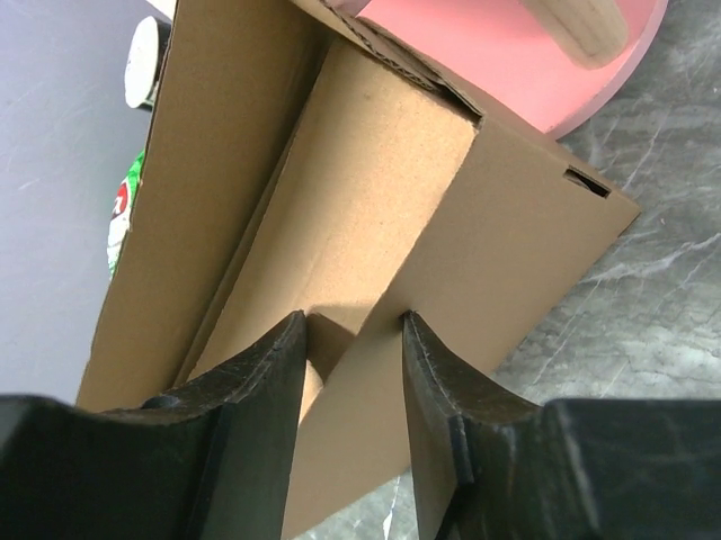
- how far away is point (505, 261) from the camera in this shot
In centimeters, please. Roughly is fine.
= 17
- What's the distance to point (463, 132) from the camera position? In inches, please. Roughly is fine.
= 4
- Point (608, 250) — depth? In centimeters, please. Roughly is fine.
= 25
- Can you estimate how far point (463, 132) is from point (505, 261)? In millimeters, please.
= 71
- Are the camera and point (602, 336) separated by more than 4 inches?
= Yes
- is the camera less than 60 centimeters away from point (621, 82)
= Yes
